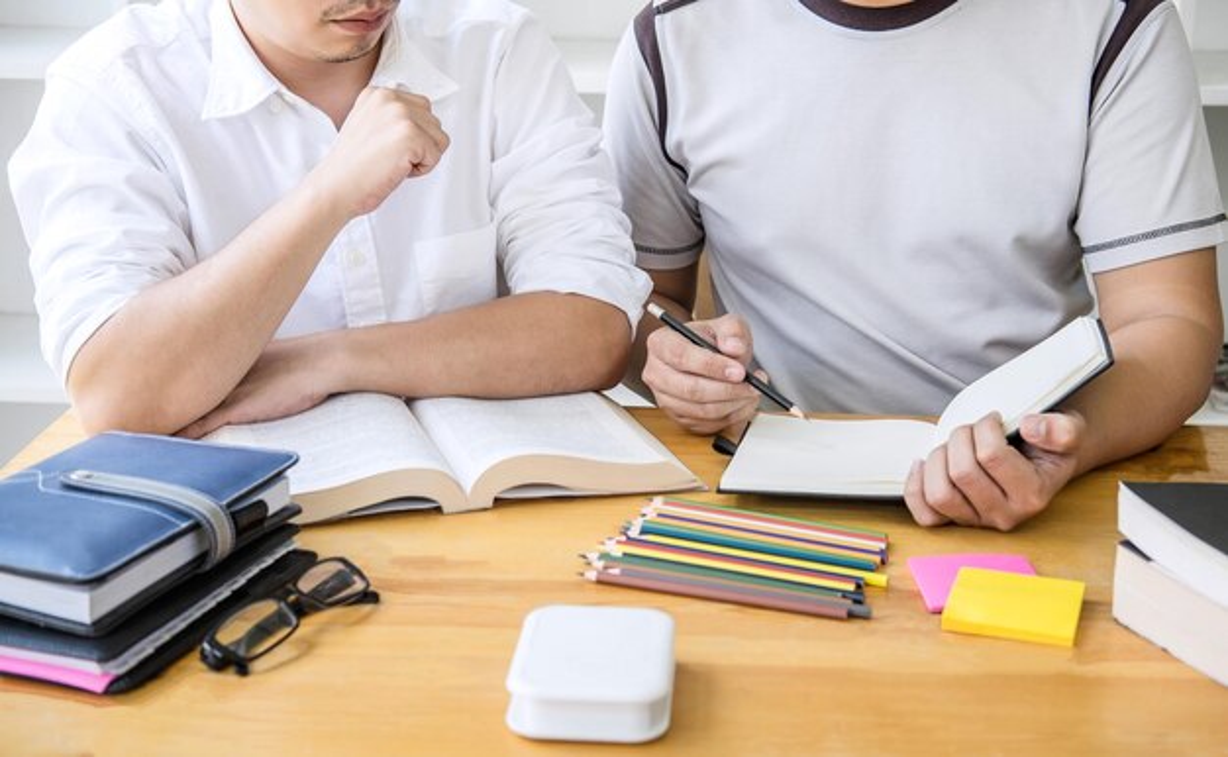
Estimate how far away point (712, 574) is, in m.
1.108
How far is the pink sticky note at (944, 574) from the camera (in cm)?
113.9
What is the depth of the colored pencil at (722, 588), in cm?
108.8
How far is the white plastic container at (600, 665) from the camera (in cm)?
89.7
